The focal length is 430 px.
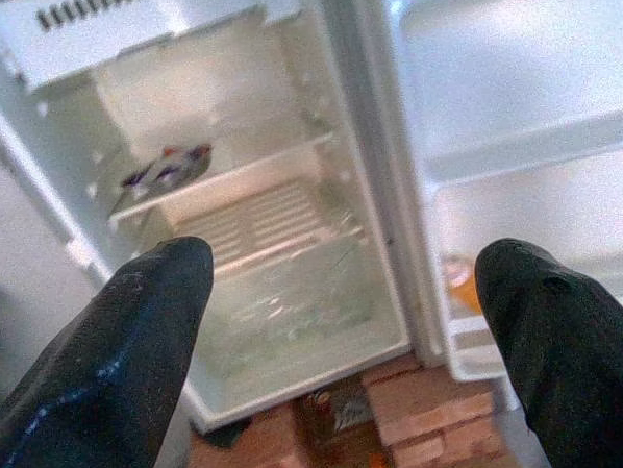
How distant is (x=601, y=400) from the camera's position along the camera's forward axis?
61mm

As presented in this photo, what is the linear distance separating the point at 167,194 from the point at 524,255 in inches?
24.77

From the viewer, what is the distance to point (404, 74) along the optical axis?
16.40 inches

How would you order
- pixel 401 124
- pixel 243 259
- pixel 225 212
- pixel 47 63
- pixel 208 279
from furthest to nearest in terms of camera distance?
pixel 225 212
pixel 243 259
pixel 47 63
pixel 401 124
pixel 208 279

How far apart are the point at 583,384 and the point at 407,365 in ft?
2.64

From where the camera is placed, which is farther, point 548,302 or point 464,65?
point 464,65

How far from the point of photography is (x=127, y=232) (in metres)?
0.71

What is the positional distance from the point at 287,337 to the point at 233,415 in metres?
0.18

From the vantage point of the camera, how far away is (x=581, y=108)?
0.48m

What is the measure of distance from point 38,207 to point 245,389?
1.623 ft

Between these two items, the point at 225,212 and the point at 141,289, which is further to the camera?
the point at 225,212

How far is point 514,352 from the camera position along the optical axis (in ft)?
0.28

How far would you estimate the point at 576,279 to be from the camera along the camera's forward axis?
0.07 metres

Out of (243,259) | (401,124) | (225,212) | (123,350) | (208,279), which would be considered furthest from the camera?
(225,212)

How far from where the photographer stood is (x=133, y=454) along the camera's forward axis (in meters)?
0.07

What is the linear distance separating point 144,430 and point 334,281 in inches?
29.85

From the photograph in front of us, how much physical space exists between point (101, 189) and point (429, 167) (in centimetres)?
50.6

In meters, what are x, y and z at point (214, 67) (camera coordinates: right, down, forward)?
(-0.185, -0.316, 0.806)

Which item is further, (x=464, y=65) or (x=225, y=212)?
(x=225, y=212)

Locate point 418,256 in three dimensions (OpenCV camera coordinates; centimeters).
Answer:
(14.5, 3.1, 57.4)

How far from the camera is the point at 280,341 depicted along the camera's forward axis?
0.87m

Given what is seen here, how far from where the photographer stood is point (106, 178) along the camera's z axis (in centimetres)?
70.8

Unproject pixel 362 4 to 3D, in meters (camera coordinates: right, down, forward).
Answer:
(0.050, -0.227, 0.419)
